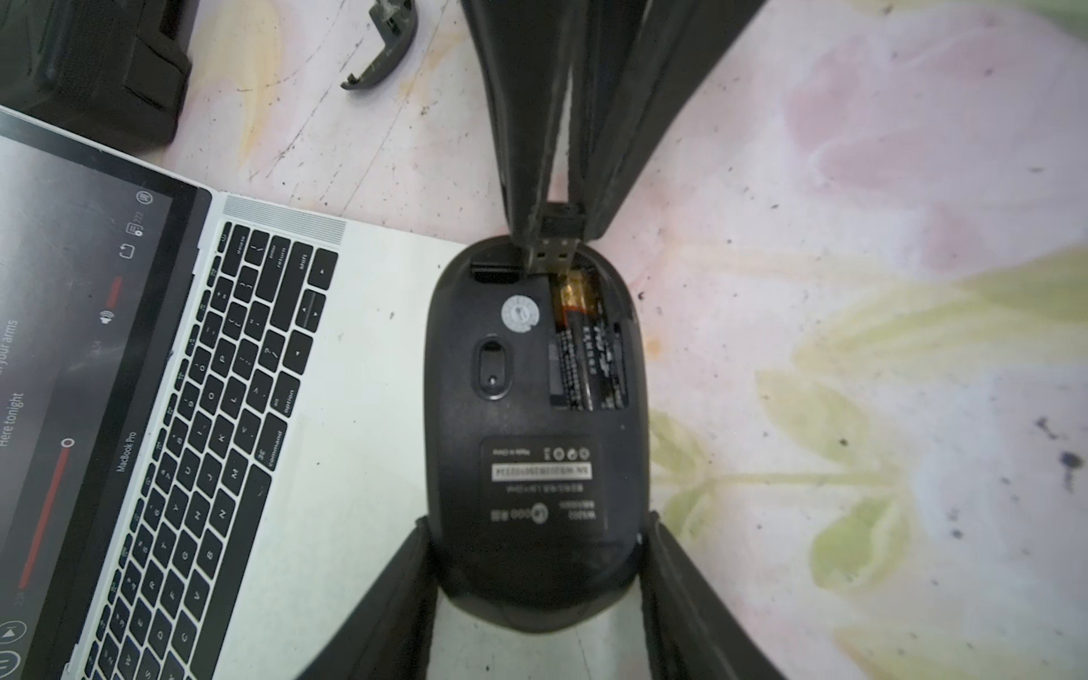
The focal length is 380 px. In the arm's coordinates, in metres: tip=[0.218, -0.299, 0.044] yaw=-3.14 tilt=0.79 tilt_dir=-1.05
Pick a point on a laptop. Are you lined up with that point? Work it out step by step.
Laptop: at (213, 494)
Where the gripper would land if it went straight down: (537, 546)
Error right in the picture ≈ -0.184 m
Error up in the picture ≈ -0.006 m (as if seen from straight overhead; perspective puts the point's pixel above the landing spot)
Picture right, in the arm's axes = (cos(yaw), sin(yaw)) = (cos(-3.14), sin(-3.14)) = (-1.000, -0.002)
Picture up, in the arm's axes = (-sin(yaw), cos(yaw)) = (0.002, -1.000)
Move = error right * picture right + error up * picture up = -0.184 * (-1.000, -0.002) + (-0.006) * (0.002, -1.000) = (0.184, 0.006) m
New position = tip + move = (0.218, -0.299) + (0.184, 0.006) = (0.402, -0.293) m
Length of the move = sqrt(0.184^2 + 0.006^2) = 0.184 m
Lined up (within 0.02 m)? 0.184 >= 0.02, so no
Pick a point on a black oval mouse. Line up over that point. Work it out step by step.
Black oval mouse: at (534, 372)
Where the gripper would land if it went straight down: (537, 546)
Error right in the picture ≈ 0.005 m
Error up in the picture ≈ 0.040 m
Picture right, in the arm's axes = (cos(yaw), sin(yaw)) = (cos(-3.14), sin(-3.14)) = (-1.000, -0.002)
Picture up, in the arm's axes = (-sin(yaw), cos(yaw)) = (0.002, -1.000)
Move = error right * picture right + error up * picture up = 0.005 * (-1.000, -0.002) + 0.040 * (0.002, -1.000) = (-0.005, -0.040) m
New position = tip + move = (0.218, -0.299) + (-0.005, -0.040) = (0.213, -0.339) m
Length of the move = sqrt((-0.005)^2 + (-0.040)^2) = 0.040 m
Lined up before the move (within 0.02 m)? 0.040 >= 0.02, so no
